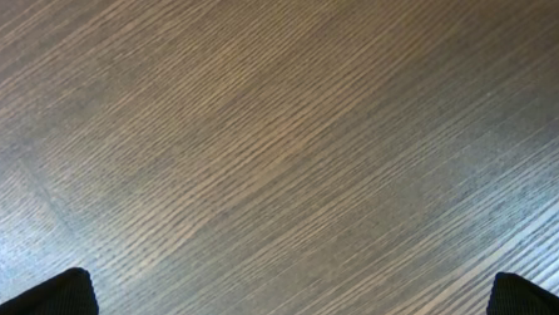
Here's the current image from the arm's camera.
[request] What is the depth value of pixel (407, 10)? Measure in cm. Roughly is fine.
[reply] 24
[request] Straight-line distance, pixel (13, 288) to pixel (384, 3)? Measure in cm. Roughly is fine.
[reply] 29
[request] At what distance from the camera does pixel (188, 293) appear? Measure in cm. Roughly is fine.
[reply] 25
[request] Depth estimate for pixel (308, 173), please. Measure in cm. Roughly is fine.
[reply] 25
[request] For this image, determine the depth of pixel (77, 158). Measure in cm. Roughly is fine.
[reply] 25
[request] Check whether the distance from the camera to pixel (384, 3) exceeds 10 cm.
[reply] yes
